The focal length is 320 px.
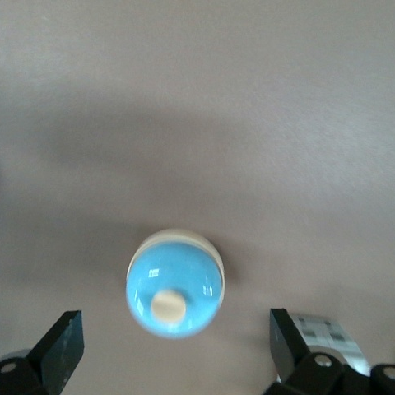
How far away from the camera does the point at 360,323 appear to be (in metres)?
0.216

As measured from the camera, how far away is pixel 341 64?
0.186 metres

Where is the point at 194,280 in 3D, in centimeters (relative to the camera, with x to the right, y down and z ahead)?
(-0.2, 4.5, 17.3)

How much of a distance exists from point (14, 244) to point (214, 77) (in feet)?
0.576

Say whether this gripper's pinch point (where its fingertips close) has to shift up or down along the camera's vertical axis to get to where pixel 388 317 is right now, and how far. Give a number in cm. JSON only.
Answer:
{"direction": "down", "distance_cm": 2.1}

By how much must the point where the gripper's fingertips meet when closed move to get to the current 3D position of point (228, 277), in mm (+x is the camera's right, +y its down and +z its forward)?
(32, -6, 52)

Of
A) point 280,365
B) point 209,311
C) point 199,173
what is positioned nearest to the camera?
point 280,365

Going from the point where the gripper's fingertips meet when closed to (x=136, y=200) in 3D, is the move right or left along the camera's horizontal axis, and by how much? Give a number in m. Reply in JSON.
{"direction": "left", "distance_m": 0.029}

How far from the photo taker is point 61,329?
0.128 metres

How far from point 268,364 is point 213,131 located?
168 millimetres

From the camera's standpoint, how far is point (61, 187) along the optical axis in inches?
8.28

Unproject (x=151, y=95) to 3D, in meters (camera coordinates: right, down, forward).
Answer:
(-0.029, -0.063, 0.196)

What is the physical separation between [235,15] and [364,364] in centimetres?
21.2

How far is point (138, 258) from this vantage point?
19.6 cm

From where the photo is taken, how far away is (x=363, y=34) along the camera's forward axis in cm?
18.3

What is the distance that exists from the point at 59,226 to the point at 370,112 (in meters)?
0.212

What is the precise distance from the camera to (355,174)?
0.198m

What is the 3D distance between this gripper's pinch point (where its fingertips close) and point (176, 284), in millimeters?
16

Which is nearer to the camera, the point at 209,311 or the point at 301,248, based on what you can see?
the point at 209,311

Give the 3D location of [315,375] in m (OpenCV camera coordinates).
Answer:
(0.036, 0.055, 0.097)

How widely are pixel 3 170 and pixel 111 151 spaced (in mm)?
75

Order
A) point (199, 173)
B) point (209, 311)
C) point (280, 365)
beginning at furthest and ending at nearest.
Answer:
1. point (199, 173)
2. point (209, 311)
3. point (280, 365)

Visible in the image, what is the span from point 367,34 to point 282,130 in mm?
71

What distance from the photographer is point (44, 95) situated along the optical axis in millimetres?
199

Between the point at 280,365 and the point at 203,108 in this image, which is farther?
the point at 203,108

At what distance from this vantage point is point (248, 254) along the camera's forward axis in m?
0.212
